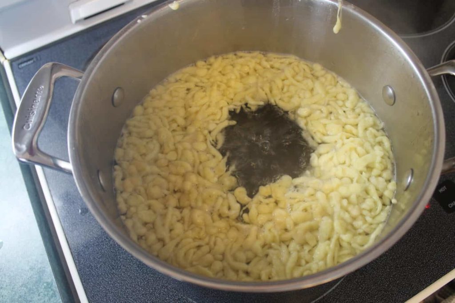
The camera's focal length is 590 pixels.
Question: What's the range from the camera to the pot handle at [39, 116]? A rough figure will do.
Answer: 46 centimetres

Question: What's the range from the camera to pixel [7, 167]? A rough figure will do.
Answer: 60 centimetres

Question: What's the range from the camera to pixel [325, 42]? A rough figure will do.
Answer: 61 centimetres

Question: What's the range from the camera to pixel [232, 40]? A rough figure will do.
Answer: 64 centimetres

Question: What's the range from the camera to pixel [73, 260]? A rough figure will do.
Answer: 52 centimetres

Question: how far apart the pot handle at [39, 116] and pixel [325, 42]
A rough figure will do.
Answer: 30 centimetres

